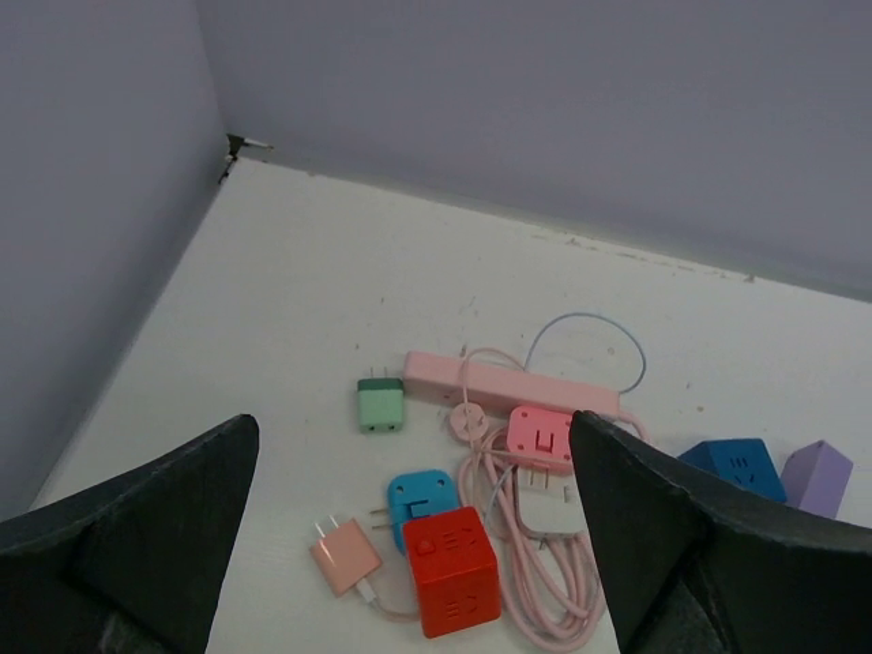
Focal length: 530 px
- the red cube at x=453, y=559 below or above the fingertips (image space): Below.
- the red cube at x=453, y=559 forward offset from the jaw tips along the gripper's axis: 4.7cm.
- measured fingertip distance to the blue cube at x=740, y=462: 42.0cm.
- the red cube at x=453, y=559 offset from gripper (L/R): Right by 1.4cm.
